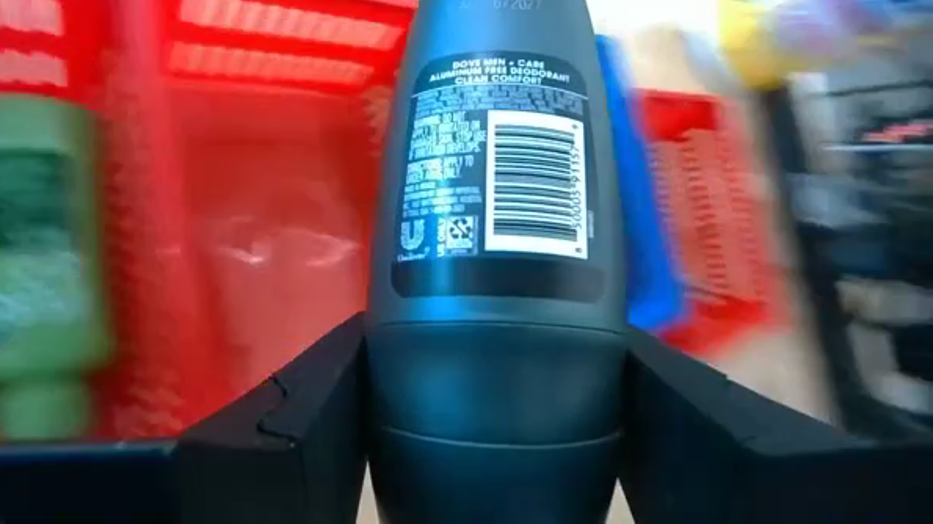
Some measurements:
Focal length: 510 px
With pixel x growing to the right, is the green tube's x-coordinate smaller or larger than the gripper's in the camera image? smaller
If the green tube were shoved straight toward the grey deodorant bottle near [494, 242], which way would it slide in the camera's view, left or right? right
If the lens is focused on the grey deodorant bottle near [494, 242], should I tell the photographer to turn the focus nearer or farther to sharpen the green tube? farther
